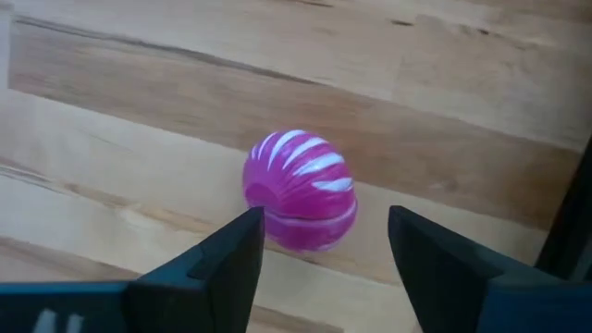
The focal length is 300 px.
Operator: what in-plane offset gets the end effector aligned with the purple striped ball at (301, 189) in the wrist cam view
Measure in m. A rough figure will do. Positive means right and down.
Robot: [-0.01, -0.01]
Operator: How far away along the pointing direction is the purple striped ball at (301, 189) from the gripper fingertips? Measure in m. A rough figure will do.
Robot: 0.01
